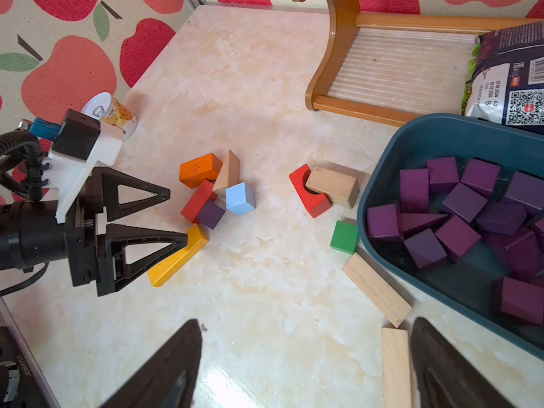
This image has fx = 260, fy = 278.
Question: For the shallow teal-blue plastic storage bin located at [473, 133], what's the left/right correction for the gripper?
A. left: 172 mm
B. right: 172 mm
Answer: B. right: 172 mm

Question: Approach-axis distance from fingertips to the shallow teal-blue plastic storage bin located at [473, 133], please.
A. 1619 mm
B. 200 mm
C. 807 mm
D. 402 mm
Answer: B. 200 mm

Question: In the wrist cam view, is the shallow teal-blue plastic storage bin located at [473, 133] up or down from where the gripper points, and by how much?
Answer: up: 12 mm

